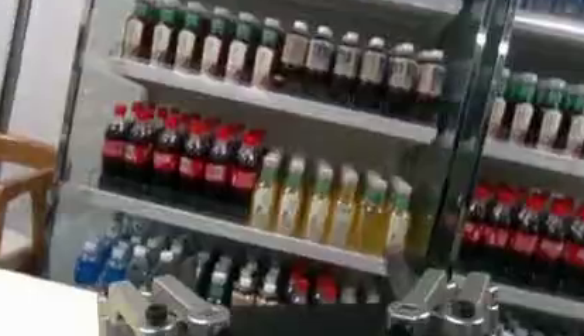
The distance from the camera to point (447, 178) is 111 cm.
The depth of point (268, 146) is 157 cm.
A string stretched from point (305, 95) to point (459, 67) would measure 40 cm.
